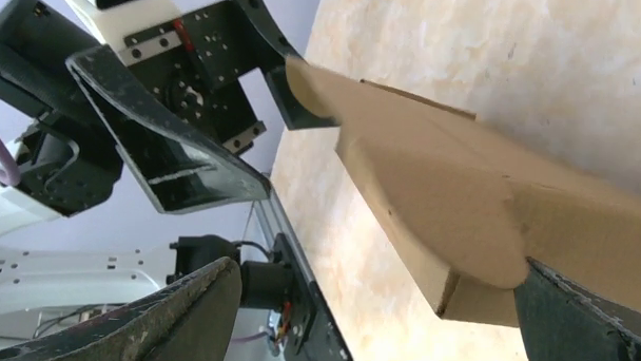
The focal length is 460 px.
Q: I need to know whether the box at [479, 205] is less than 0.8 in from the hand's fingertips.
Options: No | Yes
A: No
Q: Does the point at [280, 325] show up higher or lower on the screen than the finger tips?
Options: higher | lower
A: lower
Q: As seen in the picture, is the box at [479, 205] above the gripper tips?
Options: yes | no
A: yes
